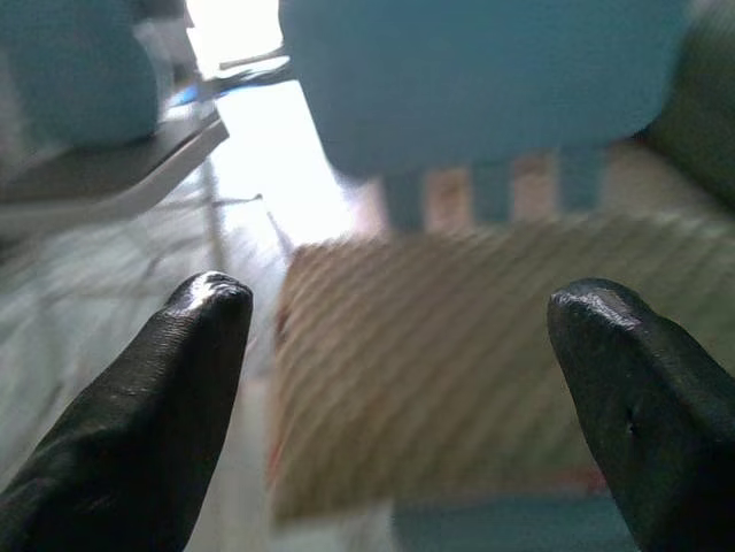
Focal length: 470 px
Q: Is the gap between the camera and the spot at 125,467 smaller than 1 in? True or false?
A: False
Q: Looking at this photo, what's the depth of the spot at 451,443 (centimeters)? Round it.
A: Roughly 29 cm
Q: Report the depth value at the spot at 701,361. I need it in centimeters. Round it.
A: Roughly 7 cm
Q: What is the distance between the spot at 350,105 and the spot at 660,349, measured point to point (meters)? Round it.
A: Roughly 0.38 m
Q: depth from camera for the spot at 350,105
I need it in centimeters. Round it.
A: Roughly 41 cm
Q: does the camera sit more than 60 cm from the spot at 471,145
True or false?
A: False
